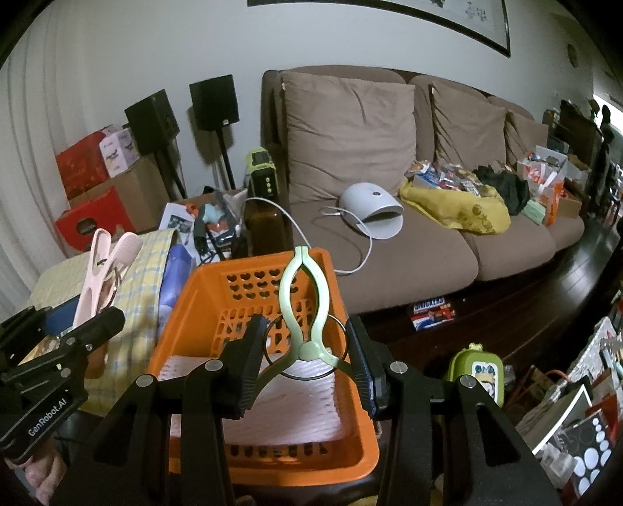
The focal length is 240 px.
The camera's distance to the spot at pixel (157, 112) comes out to 619 millimeters.
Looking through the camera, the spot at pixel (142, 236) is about 464 millimeters away.
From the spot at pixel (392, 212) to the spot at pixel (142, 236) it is 684 millimeters.
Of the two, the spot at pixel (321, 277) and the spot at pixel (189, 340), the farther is the spot at pixel (189, 340).
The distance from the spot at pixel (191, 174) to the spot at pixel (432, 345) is 1369 millimeters.
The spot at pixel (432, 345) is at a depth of 793 millimeters.
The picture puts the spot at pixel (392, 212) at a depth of 683 millimeters.
